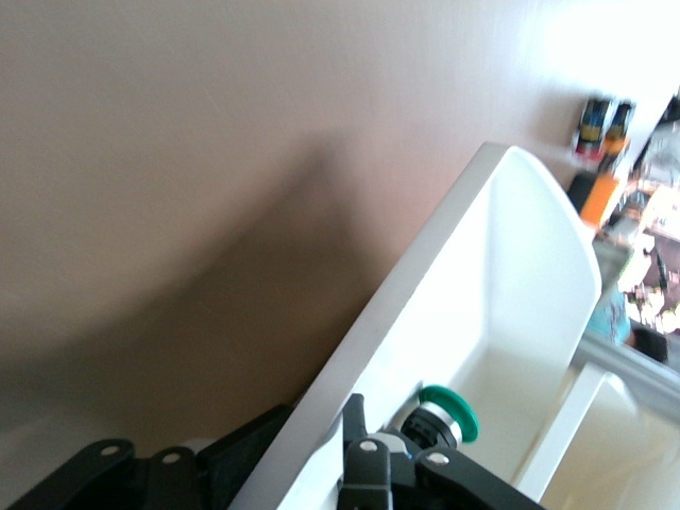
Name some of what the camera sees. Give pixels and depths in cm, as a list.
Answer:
- button (446, 413): 23.9 cm
- drawer (510, 275): 26.8 cm

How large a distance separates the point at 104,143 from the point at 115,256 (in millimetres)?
42

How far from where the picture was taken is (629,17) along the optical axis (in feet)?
1.64

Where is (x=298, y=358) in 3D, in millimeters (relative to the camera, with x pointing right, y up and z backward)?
(-31, -68, -282)

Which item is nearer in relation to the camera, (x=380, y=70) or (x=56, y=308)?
(x=56, y=308)

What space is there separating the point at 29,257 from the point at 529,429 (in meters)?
0.30

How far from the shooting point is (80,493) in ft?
0.31

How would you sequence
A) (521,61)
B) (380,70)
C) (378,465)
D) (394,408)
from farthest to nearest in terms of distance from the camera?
(521,61)
(394,408)
(380,70)
(378,465)

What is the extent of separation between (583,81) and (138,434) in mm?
561

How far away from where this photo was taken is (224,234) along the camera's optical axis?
0.600 ft

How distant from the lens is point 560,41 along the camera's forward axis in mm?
372

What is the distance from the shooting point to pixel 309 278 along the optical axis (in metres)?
0.25

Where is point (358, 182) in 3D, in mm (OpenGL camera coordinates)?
(9, 45, -240)

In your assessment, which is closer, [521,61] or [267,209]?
[267,209]

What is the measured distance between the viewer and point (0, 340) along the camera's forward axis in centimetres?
13.3

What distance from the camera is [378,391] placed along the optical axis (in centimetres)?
21.3

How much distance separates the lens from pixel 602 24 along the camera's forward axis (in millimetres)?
440

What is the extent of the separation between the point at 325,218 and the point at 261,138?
0.07m
